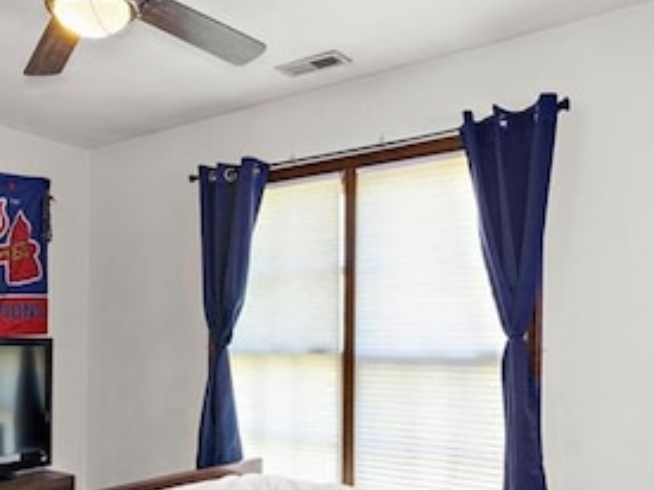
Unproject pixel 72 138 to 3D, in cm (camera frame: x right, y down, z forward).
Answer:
(-156, -65, 456)

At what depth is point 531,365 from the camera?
321 centimetres

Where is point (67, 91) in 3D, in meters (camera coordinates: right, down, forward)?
(-1.30, -0.76, 3.75)

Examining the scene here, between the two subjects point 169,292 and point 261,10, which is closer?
point 261,10

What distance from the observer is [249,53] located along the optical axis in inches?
103

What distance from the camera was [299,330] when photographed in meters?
3.90

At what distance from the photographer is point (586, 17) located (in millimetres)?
3288

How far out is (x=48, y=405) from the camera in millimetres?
3783

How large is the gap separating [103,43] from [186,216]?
1.32 m

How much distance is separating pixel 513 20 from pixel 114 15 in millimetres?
1676

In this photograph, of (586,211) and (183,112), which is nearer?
(586,211)

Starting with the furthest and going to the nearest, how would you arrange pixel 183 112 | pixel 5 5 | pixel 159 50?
pixel 183 112, pixel 159 50, pixel 5 5

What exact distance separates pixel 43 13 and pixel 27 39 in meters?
0.26

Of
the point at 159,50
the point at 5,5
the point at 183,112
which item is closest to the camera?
the point at 5,5

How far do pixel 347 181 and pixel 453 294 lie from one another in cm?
79

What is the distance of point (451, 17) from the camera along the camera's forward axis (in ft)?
10.5

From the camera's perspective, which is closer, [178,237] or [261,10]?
[261,10]

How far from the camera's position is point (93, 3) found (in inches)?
85.6

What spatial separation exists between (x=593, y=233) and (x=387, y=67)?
1.19 metres

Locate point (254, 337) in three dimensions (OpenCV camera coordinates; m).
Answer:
(-0.39, 0.50, 4.04)

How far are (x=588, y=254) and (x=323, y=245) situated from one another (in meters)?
1.24

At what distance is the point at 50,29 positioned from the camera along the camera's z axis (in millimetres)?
2383

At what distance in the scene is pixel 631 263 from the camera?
10.2ft
